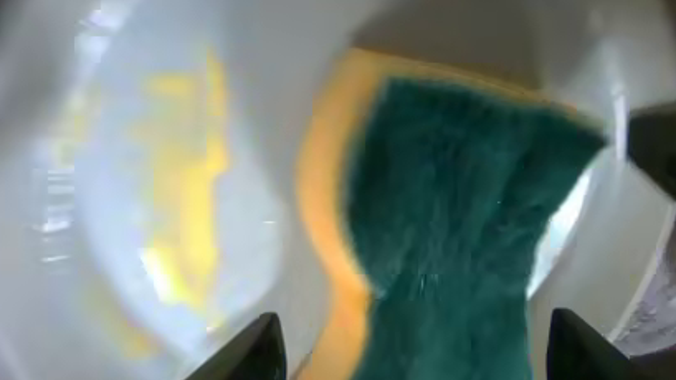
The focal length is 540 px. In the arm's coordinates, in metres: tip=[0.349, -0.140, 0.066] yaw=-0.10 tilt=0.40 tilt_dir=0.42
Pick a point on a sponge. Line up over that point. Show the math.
Sponge: at (443, 232)
Where the gripper would land: (358, 245)
Offset right in the picture ~ 0.020 m
Offset up in the picture ~ 0.004 m
Picture right, in the arm's axes = (cos(yaw), sin(yaw)) = (cos(-0.10), sin(-0.10)) = (0.995, -0.100)
Picture up, in the arm's axes = (-sin(yaw), cos(yaw)) = (0.100, 0.995)
Move = offset right * picture right + offset up * picture up = 0.020 * (0.995, -0.100) + 0.004 * (0.100, 0.995) = (0.020, 0.002) m
New position = tip + move = (0.349, -0.140) + (0.020, 0.002) = (0.369, -0.138) m
Distance to move = sqrt(0.020**2 + 0.002**2) = 0.02010 m
Lined up before moving (within 0.02 m)? 0.02010 >= 0.02, so no
